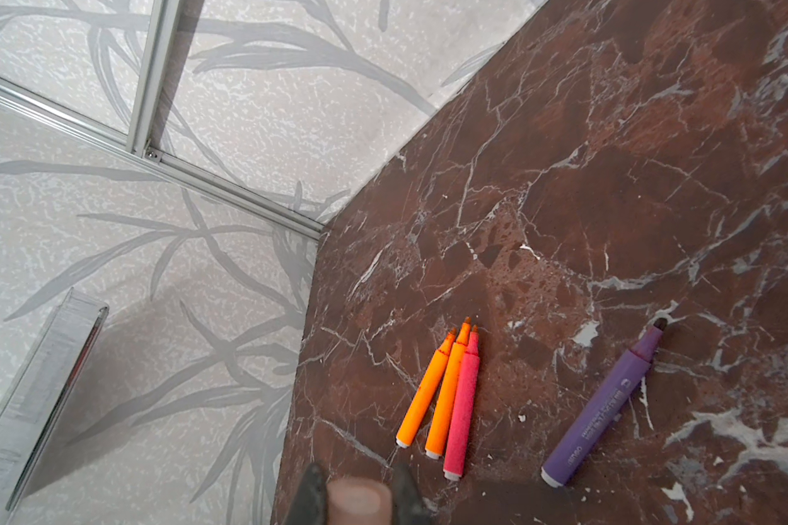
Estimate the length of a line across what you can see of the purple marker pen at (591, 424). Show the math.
Physical span ~ 12.3 cm
Opposite edges: (549, 485), (665, 320)
Apparent span = sqrt((665 - 549)**2 + (485 - 320)**2) = 202 px
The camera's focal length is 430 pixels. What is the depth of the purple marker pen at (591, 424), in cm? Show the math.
Depth = focal length * physical span / apparent span = 430 * 12.3 / 202 = 26.2 cm
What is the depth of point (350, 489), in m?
0.083
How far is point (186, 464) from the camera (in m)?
0.680
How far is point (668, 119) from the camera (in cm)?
30.8
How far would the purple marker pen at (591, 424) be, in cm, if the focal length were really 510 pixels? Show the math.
Depth = focal length * physical span / apparent span = 510 * 12.3 / 202 = 31.1 cm
